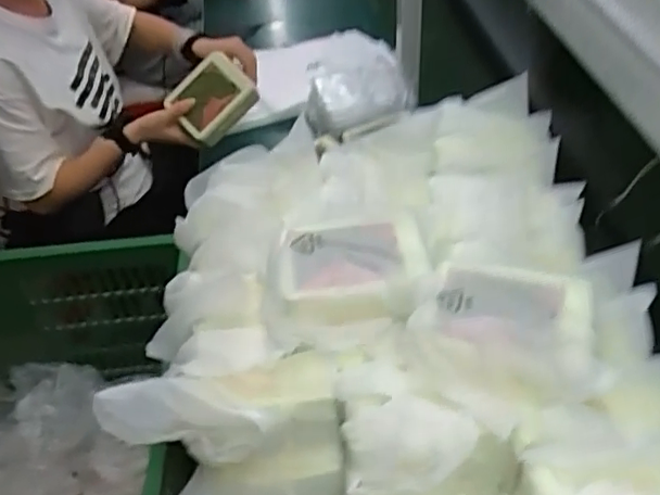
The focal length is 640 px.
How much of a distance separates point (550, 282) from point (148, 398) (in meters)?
0.362

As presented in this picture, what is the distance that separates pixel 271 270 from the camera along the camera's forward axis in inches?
24.69

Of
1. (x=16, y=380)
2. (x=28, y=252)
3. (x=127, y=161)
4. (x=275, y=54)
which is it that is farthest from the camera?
(x=275, y=54)

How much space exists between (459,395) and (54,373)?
76.5cm

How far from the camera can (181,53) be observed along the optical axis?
1.415 metres

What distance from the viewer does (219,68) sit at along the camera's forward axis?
1159 mm

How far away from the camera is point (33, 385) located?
3.506 ft

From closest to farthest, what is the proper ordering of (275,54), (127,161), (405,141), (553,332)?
1. (553,332)
2. (405,141)
3. (127,161)
4. (275,54)

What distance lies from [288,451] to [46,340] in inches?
23.33

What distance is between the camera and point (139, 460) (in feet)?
3.244

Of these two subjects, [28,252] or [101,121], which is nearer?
[28,252]

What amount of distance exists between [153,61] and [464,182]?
122.3 cm

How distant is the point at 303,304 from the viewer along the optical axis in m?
0.589

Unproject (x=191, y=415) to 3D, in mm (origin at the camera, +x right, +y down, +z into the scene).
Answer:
(-119, 145, 554)

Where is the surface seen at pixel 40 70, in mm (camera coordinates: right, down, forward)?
(-473, -290, 1077)

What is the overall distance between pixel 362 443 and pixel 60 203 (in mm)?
941

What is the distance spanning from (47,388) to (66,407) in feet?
0.174

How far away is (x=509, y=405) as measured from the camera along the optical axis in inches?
20.44

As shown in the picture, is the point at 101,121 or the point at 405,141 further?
the point at 101,121

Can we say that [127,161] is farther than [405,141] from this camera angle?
Yes

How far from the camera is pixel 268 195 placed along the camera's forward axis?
0.718 m

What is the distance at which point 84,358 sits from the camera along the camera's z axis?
1070 mm

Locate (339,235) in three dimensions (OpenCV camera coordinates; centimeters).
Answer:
(0.9, -1.2, 64.0)
